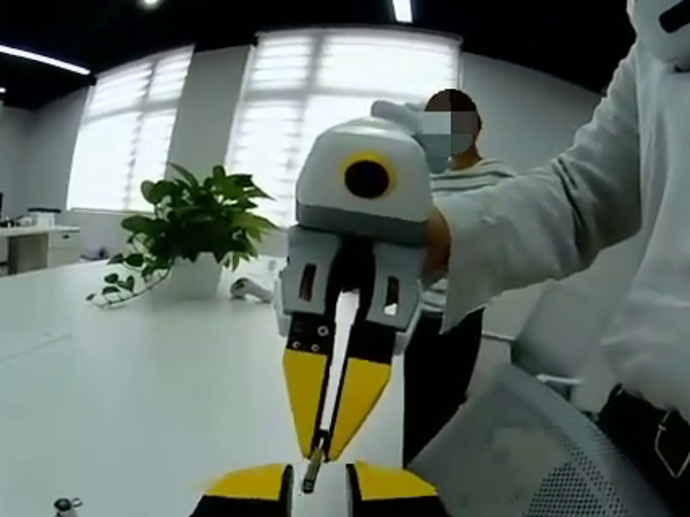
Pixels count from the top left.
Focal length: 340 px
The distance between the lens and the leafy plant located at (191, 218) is 31 in.
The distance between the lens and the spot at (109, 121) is 119 in.
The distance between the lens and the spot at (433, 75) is 92 in.
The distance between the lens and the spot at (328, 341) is 6 in.
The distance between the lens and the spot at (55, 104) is 124 in.
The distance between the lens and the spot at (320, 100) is 99 in.
